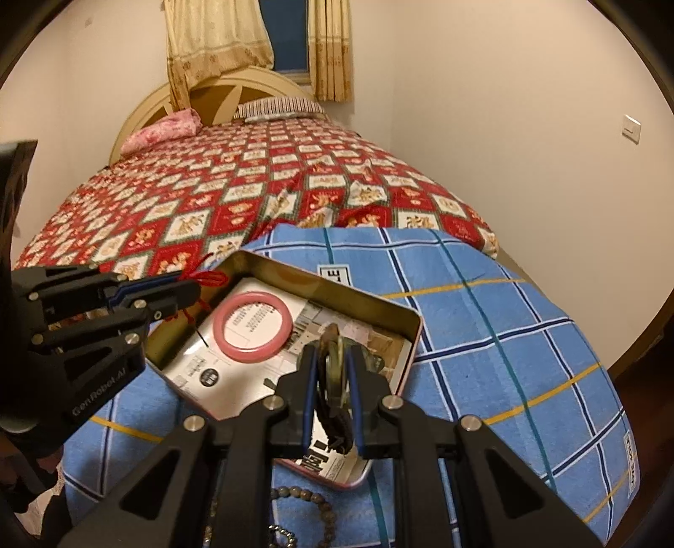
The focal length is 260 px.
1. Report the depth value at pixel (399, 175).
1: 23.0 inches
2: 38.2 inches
1
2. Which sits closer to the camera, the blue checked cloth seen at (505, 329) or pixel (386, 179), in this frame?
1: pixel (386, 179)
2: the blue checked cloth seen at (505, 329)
2
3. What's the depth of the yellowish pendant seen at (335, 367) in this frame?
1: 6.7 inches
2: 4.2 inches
2
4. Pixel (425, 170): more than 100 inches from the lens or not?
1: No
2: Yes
1
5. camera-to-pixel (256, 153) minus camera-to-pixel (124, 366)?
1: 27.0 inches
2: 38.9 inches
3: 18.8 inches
1
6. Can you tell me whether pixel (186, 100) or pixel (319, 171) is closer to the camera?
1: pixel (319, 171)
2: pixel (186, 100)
1
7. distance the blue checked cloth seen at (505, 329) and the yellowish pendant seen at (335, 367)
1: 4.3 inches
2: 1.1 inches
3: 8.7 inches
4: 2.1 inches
3
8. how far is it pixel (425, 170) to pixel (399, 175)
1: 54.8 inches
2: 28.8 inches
1
